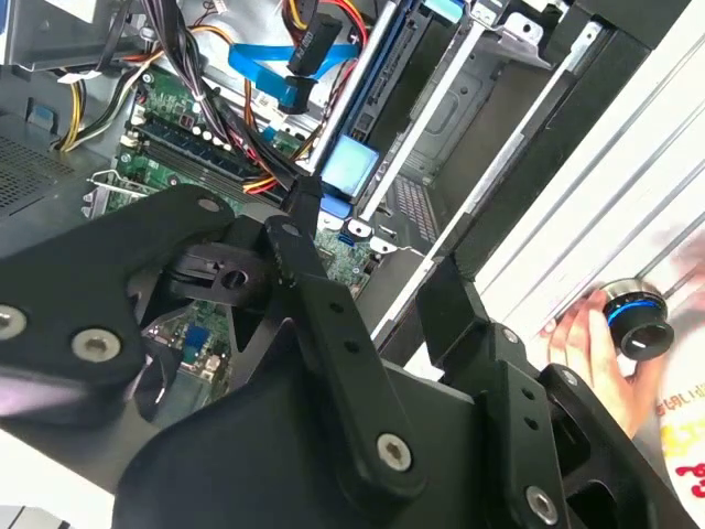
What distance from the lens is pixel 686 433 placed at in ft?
1.79

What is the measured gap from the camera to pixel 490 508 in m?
0.07

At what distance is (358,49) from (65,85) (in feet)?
0.84

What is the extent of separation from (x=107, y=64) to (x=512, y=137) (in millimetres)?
246

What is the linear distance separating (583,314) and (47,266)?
44.4 cm

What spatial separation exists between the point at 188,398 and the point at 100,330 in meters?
0.39

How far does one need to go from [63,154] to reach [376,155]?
0.944 feet

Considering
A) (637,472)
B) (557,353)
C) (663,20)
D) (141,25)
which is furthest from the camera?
(557,353)

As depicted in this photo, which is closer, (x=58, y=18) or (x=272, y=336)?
(x=272, y=336)

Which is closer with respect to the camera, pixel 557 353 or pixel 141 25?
pixel 141 25

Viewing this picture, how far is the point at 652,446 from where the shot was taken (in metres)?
0.57

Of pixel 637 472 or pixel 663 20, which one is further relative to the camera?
pixel 663 20

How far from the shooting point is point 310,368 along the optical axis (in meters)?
0.08

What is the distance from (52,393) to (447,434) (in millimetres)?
62

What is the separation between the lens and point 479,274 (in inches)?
17.09

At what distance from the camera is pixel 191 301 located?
0.10 meters

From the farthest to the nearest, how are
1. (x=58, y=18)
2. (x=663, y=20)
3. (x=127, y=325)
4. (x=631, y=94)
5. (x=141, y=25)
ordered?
1. (x=631, y=94)
2. (x=141, y=25)
3. (x=58, y=18)
4. (x=663, y=20)
5. (x=127, y=325)

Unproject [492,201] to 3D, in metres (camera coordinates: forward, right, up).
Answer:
(0.211, 0.069, 0.030)

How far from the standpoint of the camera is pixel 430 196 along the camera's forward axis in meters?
0.35

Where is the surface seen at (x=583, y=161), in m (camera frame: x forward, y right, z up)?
(0.374, 0.201, 0.087)

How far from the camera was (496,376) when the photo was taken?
9.4 centimetres

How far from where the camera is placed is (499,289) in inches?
17.33

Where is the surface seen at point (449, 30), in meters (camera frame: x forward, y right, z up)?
(0.196, 0.045, 0.105)
